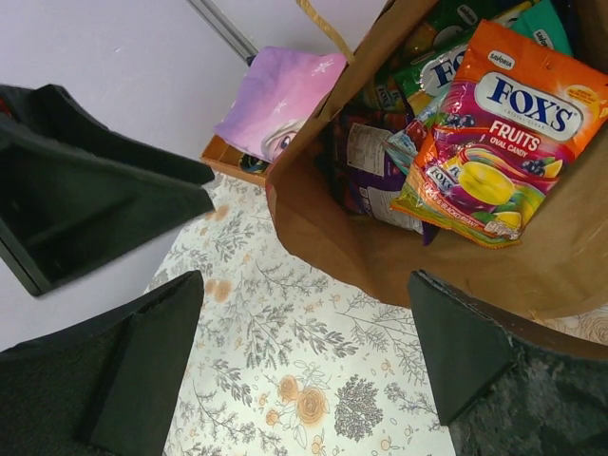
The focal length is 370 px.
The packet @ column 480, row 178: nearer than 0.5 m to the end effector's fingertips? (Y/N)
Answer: Y
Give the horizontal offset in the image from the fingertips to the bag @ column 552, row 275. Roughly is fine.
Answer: 0.21 m right
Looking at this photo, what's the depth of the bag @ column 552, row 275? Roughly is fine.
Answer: about 0.32 m
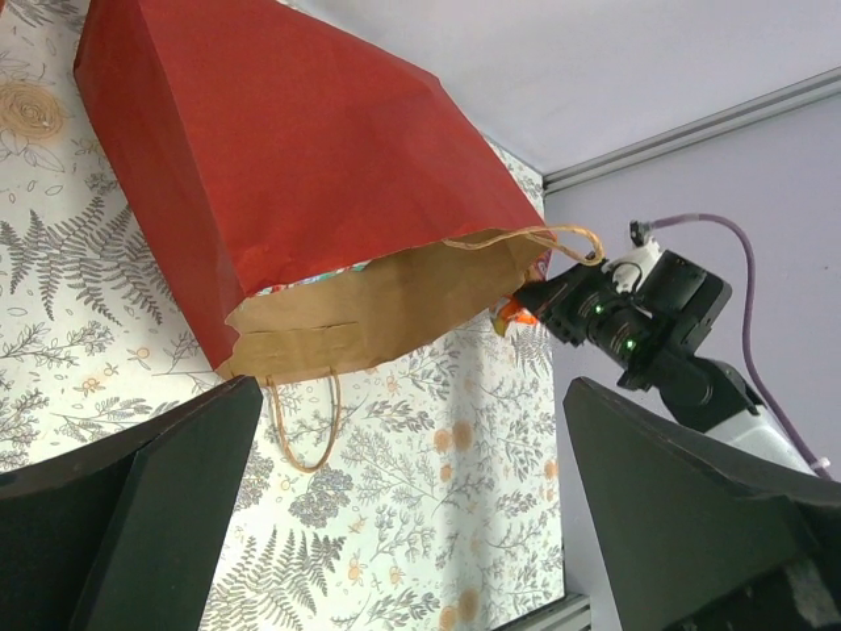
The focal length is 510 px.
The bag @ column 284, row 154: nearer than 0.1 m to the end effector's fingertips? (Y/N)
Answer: N
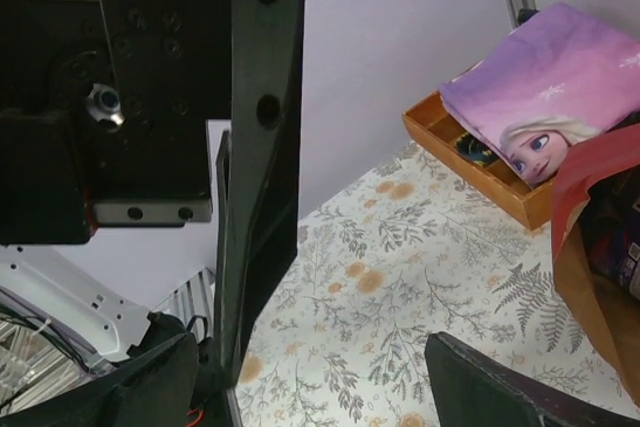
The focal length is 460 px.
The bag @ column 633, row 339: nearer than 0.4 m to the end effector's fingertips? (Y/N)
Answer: Y
